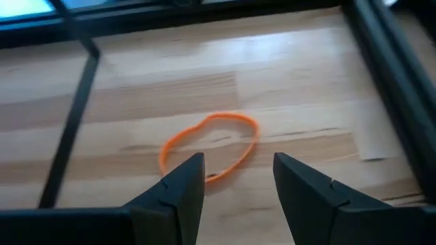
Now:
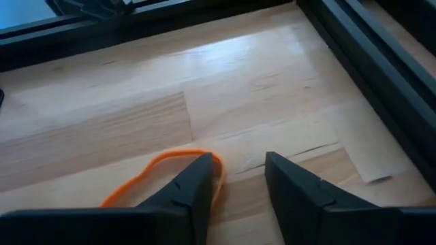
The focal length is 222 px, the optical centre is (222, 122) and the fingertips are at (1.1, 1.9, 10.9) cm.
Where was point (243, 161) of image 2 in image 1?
[274, 131]
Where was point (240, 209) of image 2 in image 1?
[268, 161]
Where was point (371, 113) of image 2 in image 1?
[382, 110]
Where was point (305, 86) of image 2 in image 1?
[333, 81]
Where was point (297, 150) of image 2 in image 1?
[316, 128]
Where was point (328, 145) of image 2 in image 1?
[339, 130]
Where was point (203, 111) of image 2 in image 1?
[248, 88]
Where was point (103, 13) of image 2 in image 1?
[181, 1]
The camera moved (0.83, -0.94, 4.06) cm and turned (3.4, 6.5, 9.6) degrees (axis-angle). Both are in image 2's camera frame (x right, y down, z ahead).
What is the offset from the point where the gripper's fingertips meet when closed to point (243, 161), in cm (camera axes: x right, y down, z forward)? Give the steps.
In image 1: (274, 131)
Lens distortion: small
With the camera's turn undone = (274, 131) rotated by (-3.4, -6.5, -9.6) degrees = (250, 137)
Parallax in y = 137 - 161 = -24 px
Pixels from centre = 137 - 122 = 15 px
Depth = (focal length * move down - pixels from centre * move ahead) / parallax = (222 * (-0.94) - 15 * 4.06) / (-24) = (-208.68 - 60.9) / (-24) = -269.58 / (-24) = 11.2 cm
Right of the camera = (x - centre x) * depth / focal length = (243 - 222) * 11.2 / 222 = 1.1 cm
Down from the camera = (y - centre y) * depth / focal length = (161 - 122) * 11.2 / 222 = 2.0 cm
From the fingertips = (right, down, depth) - fingertips = (1.1, 2.0, 11.2) - (1.1, 1.9, 10.9) = (0.0, 0.1, 0.3) cm
Is that point where the fingertips would close? yes
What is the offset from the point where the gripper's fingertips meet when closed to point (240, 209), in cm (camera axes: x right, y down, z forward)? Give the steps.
In image 1: (268, 161)
Lens distortion: small
With the camera's turn undone = (268, 161) rotated by (-3.4, -6.5, -9.6) degrees = (250, 168)
Parallax in y = 168 - 209 = -41 px
Pixels from centre = 168 - 122 = 46 px
Depth = (focal length * move down - pixels from centre * move ahead) / parallax = (222 * (-0.94) - 46 * 4.06) / (-41) = (-208.68 - 186.76) / (-41) = -395.44 / (-41) = 9.6 cm
Right of the camera = (x - centre x) * depth / focal length = (240 - 222) * 9.6 / 222 = 0.8 cm
Down from the camera = (y - centre y) * depth / focal length = (209 - 122) * 9.6 / 222 = 3.8 cm
From the fingertips = (right, down, depth) - fingertips = (0.8, 3.8, 9.6) - (1.1, 1.9, 10.9) = (-0.3, 1.9, -1.3) cm
Is that point where the fingertips would close? maybe
